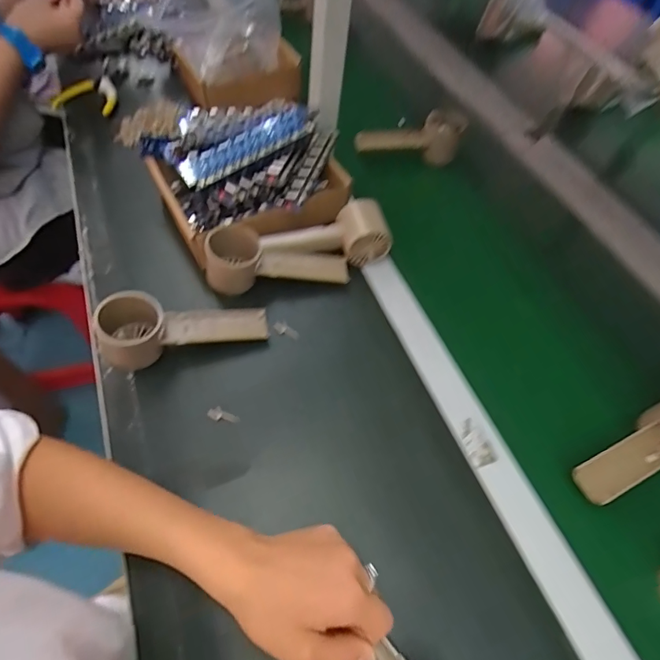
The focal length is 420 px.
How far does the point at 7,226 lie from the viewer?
716mm

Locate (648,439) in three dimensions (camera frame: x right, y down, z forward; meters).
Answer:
(0.292, 0.101, 0.389)

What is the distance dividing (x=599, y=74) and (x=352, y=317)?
67.9 centimetres

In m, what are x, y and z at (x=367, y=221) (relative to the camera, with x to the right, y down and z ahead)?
(0.044, -0.127, 0.493)

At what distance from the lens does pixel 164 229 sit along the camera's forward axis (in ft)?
1.773

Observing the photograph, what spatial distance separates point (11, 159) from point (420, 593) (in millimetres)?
838

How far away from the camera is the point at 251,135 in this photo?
0.468m

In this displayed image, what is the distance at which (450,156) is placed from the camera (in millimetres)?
635

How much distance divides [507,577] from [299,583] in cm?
21.5

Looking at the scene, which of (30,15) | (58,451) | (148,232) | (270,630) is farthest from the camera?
(30,15)

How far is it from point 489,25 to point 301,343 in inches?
34.58

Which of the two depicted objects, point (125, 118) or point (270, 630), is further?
point (125, 118)

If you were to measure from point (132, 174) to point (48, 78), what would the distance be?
1.193 ft

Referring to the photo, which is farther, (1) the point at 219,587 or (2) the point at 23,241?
(2) the point at 23,241

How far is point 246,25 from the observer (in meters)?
0.636

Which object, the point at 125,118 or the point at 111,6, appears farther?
the point at 111,6

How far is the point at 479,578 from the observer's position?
377 millimetres

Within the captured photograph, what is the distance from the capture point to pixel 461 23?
1.235 meters

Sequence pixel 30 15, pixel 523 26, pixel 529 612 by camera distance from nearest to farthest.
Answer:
pixel 529 612, pixel 30 15, pixel 523 26

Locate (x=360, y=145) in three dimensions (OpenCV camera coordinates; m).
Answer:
(0.045, -0.268, 0.616)

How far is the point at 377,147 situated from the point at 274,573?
1.853 feet

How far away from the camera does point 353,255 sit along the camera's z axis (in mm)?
492

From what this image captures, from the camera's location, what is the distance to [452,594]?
37.6 centimetres
